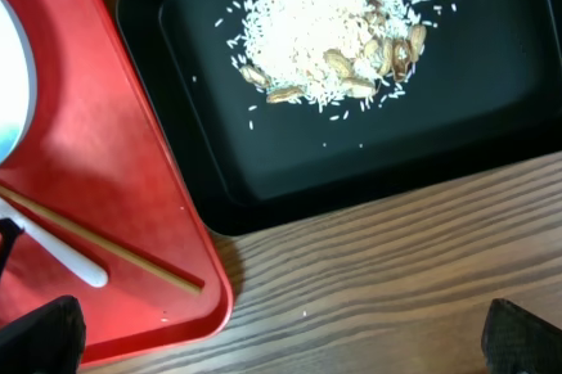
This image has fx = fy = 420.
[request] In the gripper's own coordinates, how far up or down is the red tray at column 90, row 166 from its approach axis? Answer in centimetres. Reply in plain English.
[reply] It's 7.5 cm down.
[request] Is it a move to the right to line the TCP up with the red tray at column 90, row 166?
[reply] no
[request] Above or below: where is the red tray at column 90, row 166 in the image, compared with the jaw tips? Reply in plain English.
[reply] The red tray at column 90, row 166 appears above the jaw tips in the image.
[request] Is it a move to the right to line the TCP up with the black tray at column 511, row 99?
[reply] yes
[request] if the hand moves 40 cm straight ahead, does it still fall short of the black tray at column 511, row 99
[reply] no
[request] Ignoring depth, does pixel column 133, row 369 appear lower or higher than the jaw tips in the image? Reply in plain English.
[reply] Pixel column 133, row 369 is lower in the image.
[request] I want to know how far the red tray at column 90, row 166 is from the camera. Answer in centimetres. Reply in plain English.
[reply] It's 34.9 cm away.
